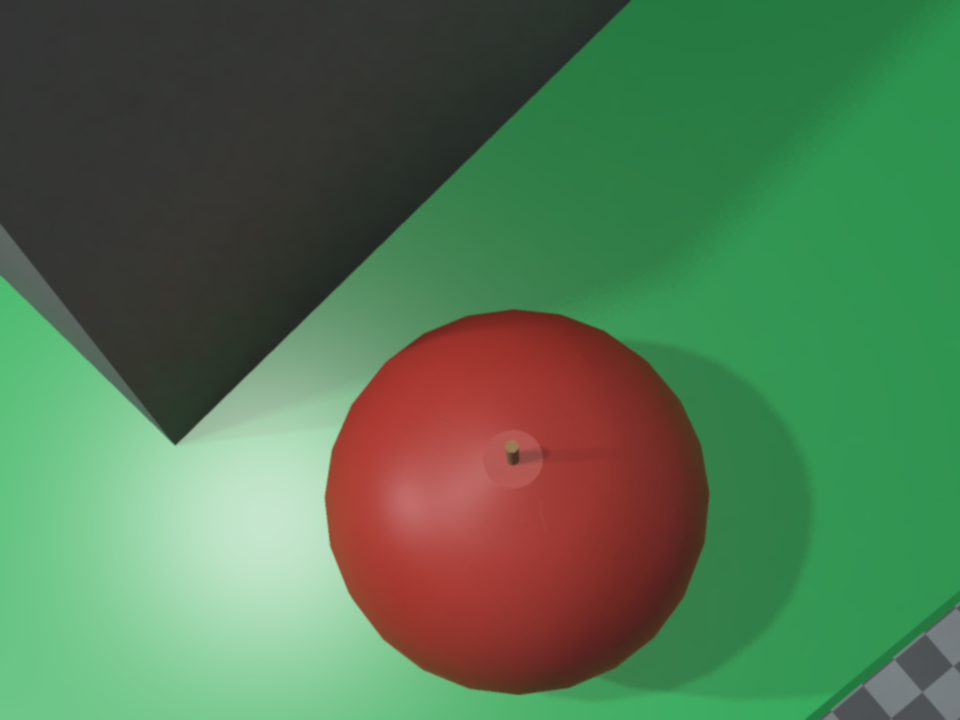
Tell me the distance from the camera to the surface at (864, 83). 467 mm
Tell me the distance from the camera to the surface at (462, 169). 465 mm
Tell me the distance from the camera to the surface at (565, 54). 466 mm
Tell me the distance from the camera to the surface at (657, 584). 379 mm
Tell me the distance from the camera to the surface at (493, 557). 366 mm
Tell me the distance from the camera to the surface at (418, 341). 396 mm
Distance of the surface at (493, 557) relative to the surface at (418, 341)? 53 mm
